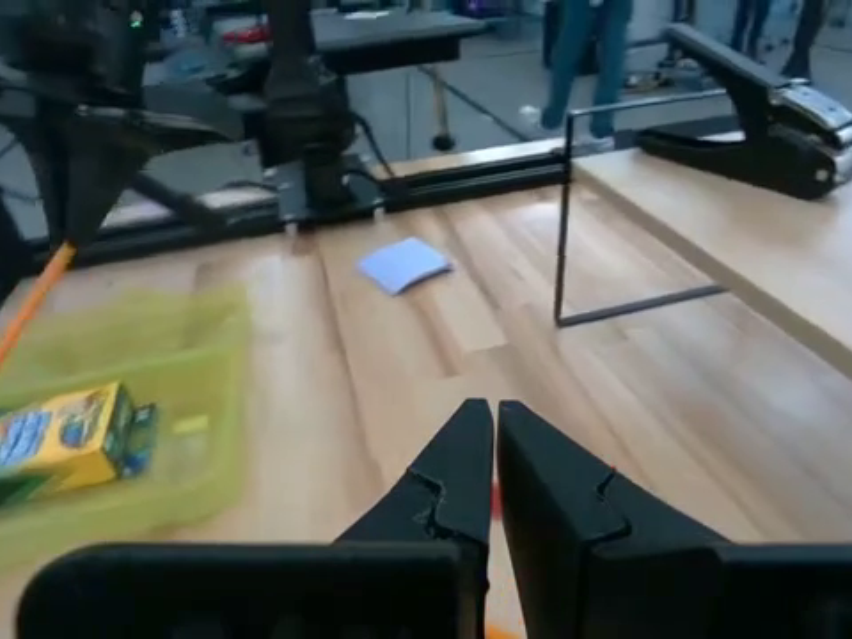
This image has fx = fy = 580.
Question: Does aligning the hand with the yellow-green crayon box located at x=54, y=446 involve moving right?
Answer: No.

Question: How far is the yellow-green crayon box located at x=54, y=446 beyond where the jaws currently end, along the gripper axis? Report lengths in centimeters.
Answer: 21.8 centimeters in the pointing direction.

